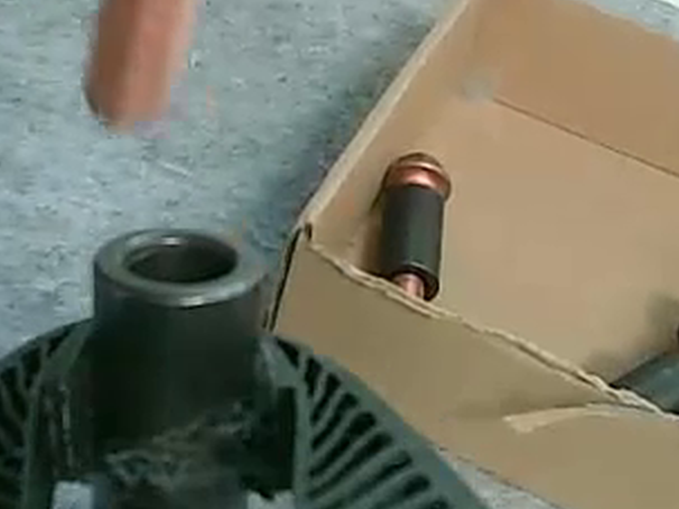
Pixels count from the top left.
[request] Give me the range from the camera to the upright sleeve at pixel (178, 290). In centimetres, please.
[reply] 9.8 cm.
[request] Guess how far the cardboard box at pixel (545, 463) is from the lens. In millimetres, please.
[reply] 258 mm.
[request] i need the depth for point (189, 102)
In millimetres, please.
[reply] 347 mm.
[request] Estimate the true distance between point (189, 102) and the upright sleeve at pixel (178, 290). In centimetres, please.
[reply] 25.8 cm.
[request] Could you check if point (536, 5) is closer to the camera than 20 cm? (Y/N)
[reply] N.
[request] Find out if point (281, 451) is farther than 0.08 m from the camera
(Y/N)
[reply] Y.
